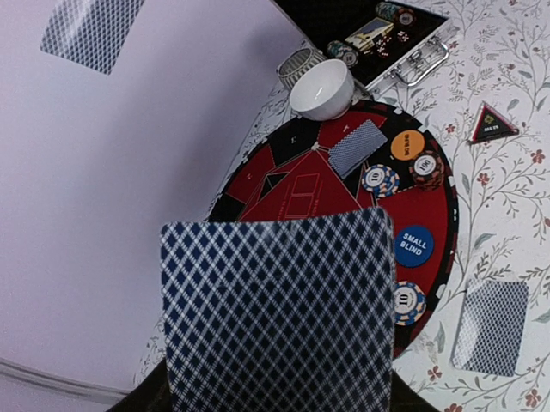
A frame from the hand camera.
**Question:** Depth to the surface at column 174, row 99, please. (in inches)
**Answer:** 21.9

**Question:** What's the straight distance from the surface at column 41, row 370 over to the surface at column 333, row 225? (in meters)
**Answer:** 0.718

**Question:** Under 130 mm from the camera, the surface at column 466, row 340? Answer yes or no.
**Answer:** no

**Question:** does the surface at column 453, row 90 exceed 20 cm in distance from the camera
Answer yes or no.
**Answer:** yes

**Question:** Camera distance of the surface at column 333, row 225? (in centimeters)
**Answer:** 6.6

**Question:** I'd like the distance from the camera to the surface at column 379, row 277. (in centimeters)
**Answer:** 6.0

